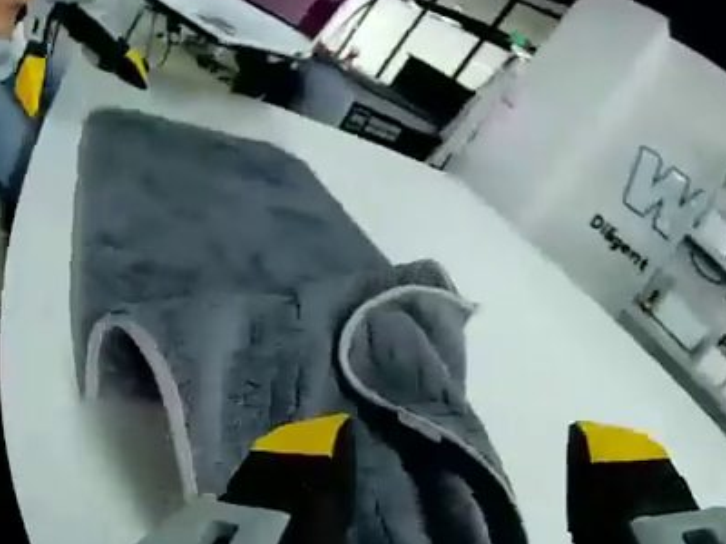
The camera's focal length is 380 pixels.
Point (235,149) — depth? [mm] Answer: 446 millimeters.
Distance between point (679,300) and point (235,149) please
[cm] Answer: 240.6 centimeters.
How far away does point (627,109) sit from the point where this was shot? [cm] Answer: 212.6 centimeters.
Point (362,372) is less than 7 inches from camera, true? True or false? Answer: False.
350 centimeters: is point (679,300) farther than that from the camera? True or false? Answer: False.
